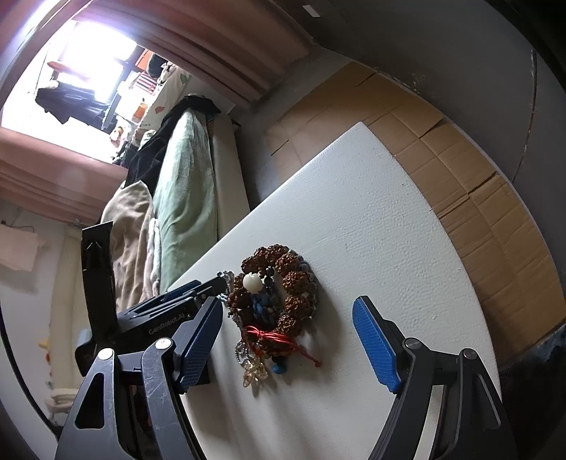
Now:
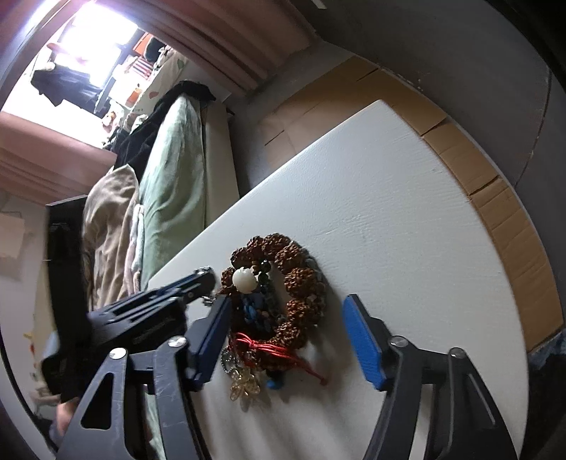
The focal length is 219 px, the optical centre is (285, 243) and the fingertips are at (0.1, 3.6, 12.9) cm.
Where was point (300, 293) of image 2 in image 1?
[295, 291]
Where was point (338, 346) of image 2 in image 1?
[328, 334]
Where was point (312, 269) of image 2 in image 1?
[304, 272]
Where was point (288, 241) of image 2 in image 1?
[287, 250]
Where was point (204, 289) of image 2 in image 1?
[215, 291]
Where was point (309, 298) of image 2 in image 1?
[302, 295]
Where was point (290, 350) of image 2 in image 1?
[289, 337]
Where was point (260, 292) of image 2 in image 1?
[266, 293]
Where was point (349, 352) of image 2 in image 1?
[339, 339]
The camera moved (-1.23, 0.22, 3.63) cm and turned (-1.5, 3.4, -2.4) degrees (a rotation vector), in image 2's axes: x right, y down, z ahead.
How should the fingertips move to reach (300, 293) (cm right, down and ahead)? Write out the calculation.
In image 1: (295, 291)
Lens distortion: small
Without the rotation = (295, 291) rotated by (1.5, -3.4, 2.4) degrees = (280, 285)
Parallax in x = 280 − 300 = -20 px
Pixels from centre = 280 − 285 = -5 px
Depth = (focal length × move right − pixels from centre × move ahead) ÷ parallax = (219 × (-1.23) − (-5) × 3.63) ÷ (-20) = (-269.37 − (-18.15)) ÷ (-20) = -251.22 ÷ (-20) = 12.6 cm
Right of the camera = (x − centre x) × depth ÷ focal length = (300 − 285) × 12.6 ÷ 219 = 0.9 cm
Down from the camera = (y − centre y) × depth ÷ focal length = (293 − 243) × 12.6 ÷ 219 = 2.9 cm
Offset = (right, down, depth) − fingertips = (0.9, 2.9, 12.6) − (0.1, 3.6, 12.9) = (0.8, -0.7, -0.3) cm
Is that point where the fingertips would close? yes
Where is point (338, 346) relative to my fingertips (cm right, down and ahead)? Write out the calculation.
In image 1: (328, 334)
Lens distortion: too large to triangulate
Depth ≈ 12.6 cm
Right of the camera ≈ 3.4 cm
Down from the camera ≈ 6.6 cm
Offset = (right, down, depth) − fingertips = (3.4, 6.6, 12.6) − (0.1, 3.6, 12.9) = (3.3, 3.0, -0.3) cm
Is that point where the fingertips would close? no
